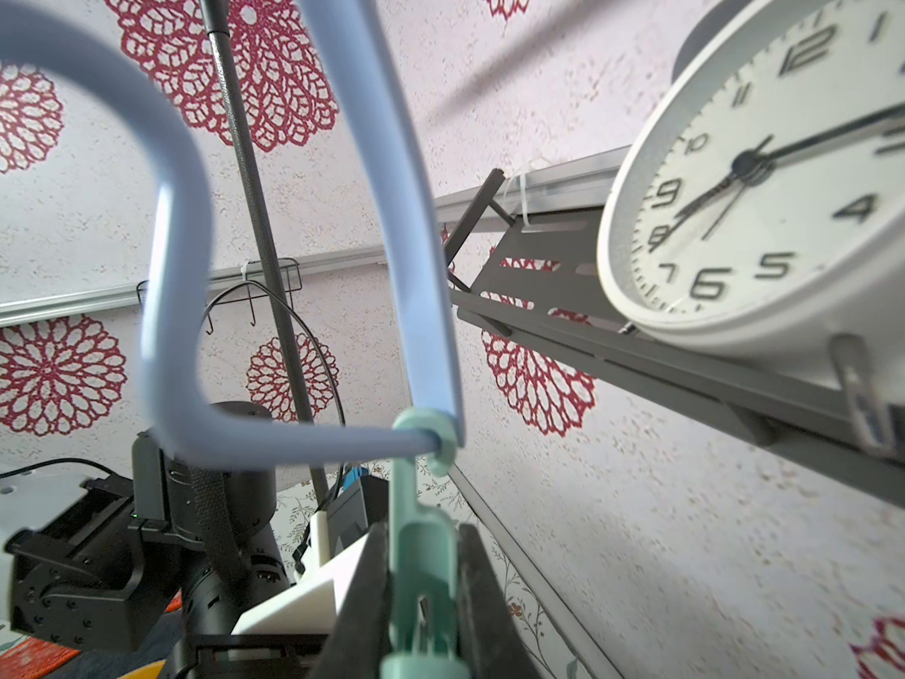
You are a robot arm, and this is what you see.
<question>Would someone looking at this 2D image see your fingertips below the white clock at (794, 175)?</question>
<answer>yes</answer>
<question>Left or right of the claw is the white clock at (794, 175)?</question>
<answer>right</answer>
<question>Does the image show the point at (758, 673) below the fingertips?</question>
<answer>yes</answer>
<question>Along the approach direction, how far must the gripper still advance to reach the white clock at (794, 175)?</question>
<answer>~4 centimetres</answer>
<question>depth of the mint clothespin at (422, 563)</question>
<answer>~8 centimetres</answer>
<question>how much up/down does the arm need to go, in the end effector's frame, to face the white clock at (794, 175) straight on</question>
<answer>up by 8 centimetres</answer>
